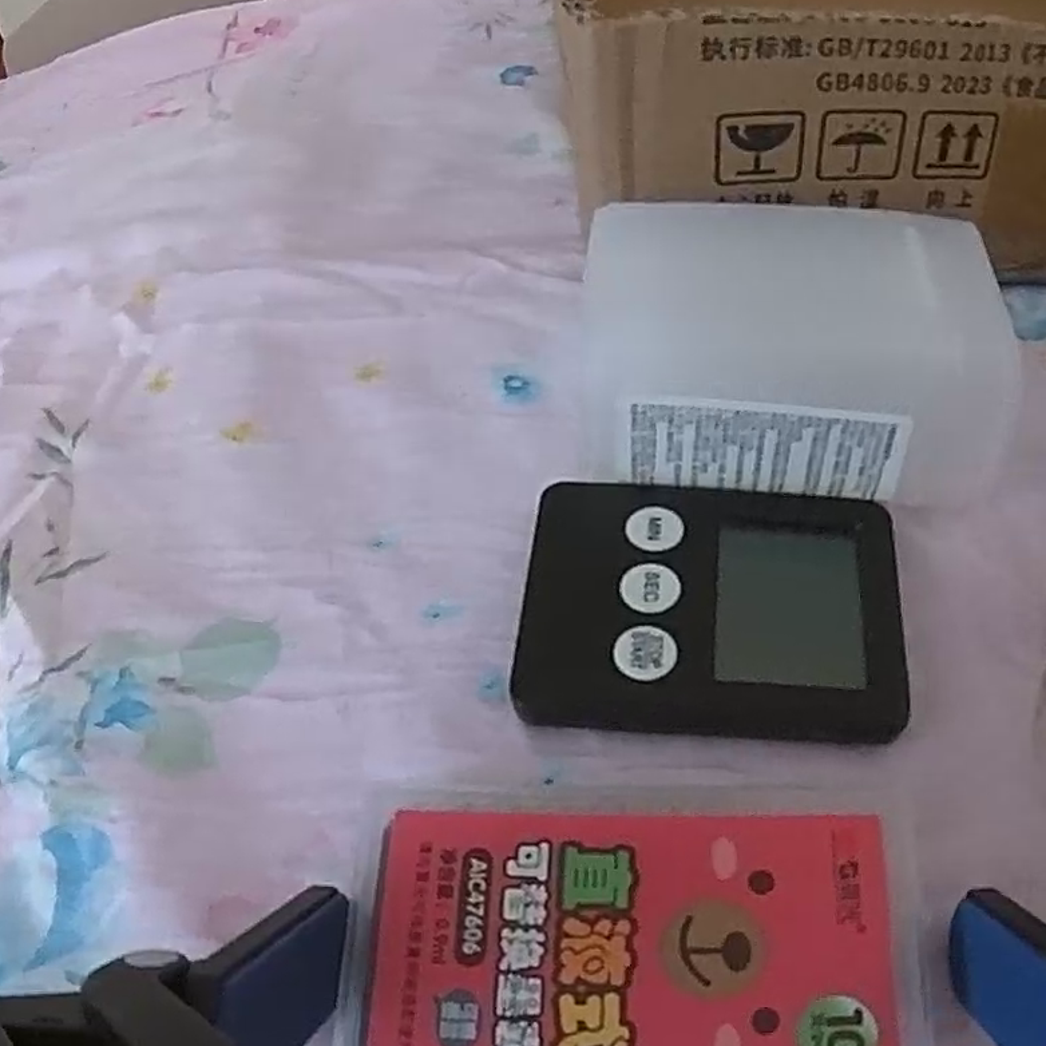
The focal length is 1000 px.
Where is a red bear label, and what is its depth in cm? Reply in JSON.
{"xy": [641, 963], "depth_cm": 13.7}
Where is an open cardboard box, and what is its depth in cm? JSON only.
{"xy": [974, 86], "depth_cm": 19.1}
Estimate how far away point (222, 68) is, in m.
0.33
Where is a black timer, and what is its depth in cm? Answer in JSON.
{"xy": [713, 607], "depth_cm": 17.6}
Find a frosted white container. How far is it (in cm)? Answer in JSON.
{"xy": [792, 355], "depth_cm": 17.1}
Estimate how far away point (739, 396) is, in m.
0.17
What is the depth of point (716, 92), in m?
0.19
